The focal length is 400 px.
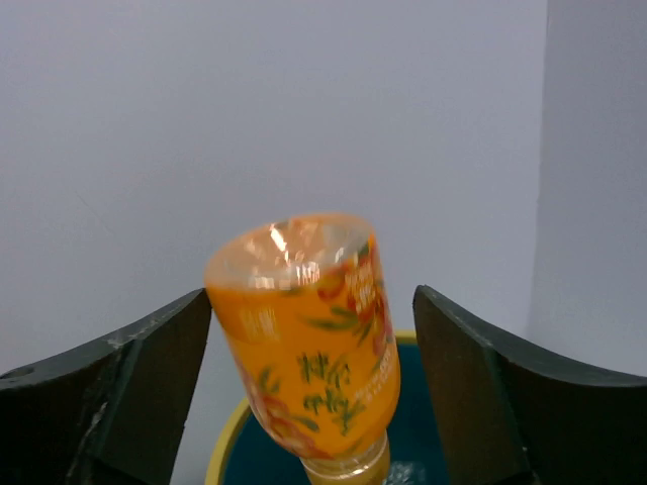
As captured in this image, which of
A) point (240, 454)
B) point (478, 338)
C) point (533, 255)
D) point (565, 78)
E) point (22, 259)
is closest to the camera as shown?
point (478, 338)

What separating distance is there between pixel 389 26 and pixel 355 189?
178 millimetres

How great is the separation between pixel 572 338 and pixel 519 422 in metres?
0.635

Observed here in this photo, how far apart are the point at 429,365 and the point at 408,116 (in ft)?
1.287

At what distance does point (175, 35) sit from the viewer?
350 millimetres

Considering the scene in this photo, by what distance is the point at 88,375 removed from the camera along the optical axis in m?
0.076

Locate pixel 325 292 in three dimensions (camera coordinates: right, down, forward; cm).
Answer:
(0.0, 1.5, 12.6)

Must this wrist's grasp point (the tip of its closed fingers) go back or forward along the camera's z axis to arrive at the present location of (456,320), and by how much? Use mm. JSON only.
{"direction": "back", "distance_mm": 43}

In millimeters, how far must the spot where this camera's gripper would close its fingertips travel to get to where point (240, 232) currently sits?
306

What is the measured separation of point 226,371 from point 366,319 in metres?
0.400

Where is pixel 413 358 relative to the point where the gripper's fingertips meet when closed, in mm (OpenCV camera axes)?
(86, 84, 216)

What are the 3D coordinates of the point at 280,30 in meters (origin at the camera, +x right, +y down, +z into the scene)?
(-0.043, -0.207, 0.383)

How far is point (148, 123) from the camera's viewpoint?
1.207 feet

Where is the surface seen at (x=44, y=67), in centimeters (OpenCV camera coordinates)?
(-23.0, -14.6, 32.4)

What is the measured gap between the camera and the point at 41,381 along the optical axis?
0.069m

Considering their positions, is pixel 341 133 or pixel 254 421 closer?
pixel 254 421

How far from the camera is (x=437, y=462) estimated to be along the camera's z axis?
0.397 metres

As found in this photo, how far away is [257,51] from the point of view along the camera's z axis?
38.1 centimetres

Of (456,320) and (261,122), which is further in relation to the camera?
(261,122)

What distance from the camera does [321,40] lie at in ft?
1.318

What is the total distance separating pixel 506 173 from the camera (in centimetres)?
55.2

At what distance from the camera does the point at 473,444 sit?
0.302 feet

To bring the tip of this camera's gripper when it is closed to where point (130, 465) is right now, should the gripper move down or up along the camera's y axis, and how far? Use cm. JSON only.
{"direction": "down", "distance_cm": 3.1}

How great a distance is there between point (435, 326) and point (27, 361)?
44.8cm

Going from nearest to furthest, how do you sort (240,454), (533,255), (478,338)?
(478,338)
(240,454)
(533,255)

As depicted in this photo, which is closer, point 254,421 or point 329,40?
point 254,421

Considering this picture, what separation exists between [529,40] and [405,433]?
48.7 cm
